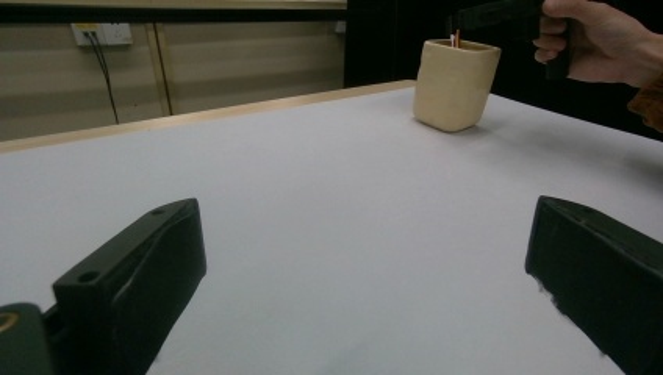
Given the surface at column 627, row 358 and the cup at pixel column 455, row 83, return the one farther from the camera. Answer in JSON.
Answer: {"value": "cup at pixel column 455, row 83"}
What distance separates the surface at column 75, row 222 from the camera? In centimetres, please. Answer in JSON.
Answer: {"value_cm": 26.3}
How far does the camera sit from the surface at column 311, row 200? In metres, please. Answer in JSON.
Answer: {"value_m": 0.312}
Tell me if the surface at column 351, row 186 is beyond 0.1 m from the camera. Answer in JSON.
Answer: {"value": true}
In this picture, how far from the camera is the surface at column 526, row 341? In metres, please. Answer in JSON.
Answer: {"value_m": 0.200}
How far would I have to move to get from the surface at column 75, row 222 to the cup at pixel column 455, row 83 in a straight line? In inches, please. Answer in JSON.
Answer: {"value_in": 17.0}
